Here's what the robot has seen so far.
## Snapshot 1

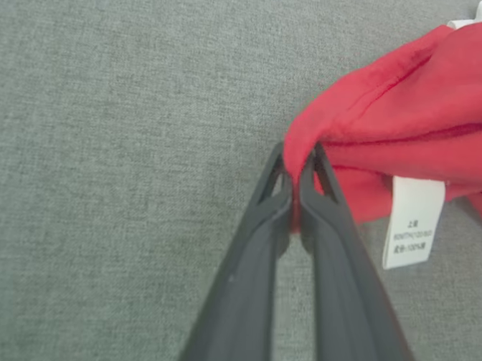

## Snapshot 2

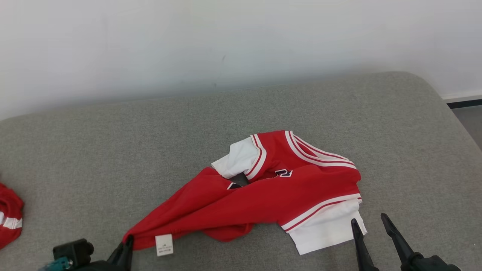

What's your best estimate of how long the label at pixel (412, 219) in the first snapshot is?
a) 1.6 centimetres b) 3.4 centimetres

b

